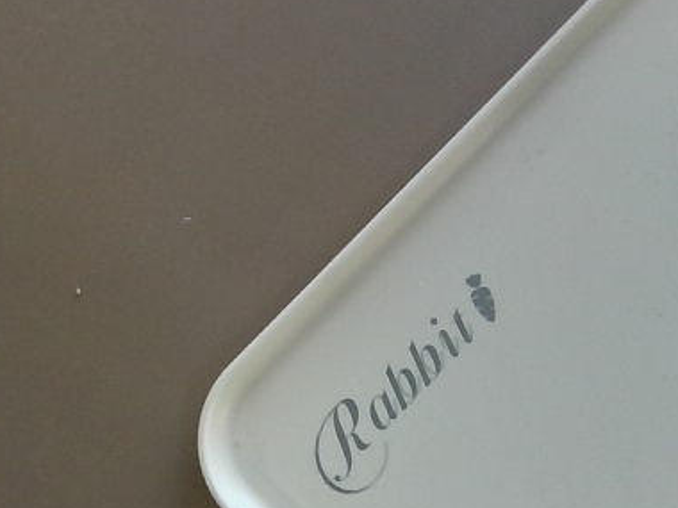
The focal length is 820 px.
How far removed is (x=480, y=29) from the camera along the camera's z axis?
0.302 metres

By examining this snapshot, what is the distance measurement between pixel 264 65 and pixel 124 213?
2.88 inches

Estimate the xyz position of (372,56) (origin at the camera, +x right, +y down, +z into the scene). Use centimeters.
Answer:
(1.1, -7.0, 30.0)

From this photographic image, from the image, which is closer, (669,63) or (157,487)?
(157,487)

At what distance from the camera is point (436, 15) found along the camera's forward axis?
0.302 metres

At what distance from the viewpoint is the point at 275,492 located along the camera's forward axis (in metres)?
0.277

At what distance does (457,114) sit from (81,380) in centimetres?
16.3

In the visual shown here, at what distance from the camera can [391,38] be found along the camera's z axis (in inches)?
11.85

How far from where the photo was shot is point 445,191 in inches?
11.51

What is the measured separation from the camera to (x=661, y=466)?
283mm

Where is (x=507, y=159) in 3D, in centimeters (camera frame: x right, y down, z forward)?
(5.8, -3.2, 29.5)

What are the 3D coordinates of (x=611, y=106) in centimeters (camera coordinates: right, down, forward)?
(9.3, -5.1, 29.8)

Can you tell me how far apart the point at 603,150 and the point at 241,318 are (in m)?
0.138

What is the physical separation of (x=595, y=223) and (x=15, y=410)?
212 millimetres

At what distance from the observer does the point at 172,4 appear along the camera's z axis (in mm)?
300

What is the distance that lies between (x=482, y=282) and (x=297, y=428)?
8.1 cm

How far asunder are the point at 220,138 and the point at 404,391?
110 mm

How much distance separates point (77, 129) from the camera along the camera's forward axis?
294 millimetres

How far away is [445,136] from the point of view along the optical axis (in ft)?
0.975
